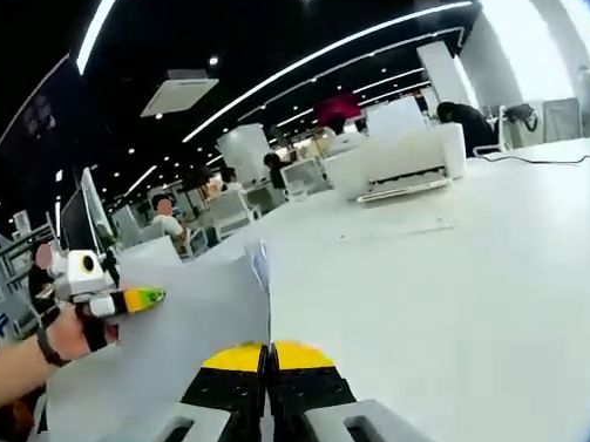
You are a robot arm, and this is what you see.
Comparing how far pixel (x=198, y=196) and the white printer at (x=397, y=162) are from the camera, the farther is pixel (x=198, y=196).
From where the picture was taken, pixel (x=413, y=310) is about 21 centimetres away.
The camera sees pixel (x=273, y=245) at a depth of 59 centimetres.
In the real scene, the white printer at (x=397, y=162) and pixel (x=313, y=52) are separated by 384 centimetres, point to point.
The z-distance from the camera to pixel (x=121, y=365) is 25 centimetres.
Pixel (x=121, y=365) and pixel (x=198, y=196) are 486 centimetres apart.
